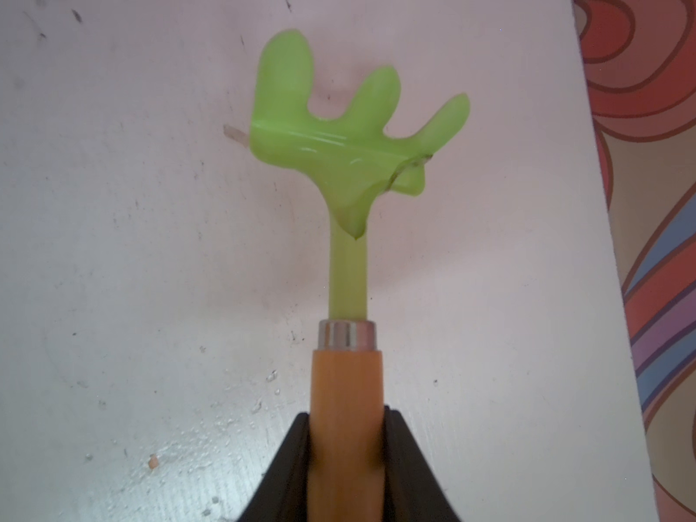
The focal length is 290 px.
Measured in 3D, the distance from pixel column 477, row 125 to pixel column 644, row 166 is 17.6 centimetres.
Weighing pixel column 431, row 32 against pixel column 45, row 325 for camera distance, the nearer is pixel column 45, row 325.
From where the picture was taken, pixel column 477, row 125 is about 18.6 centimetres away.
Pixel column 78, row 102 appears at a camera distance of 13.3 centimetres.
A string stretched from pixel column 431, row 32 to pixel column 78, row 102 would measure 19.0 centimetres.
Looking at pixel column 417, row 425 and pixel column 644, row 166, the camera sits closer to pixel column 417, row 425.
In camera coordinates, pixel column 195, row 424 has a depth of 14.3 centimetres.
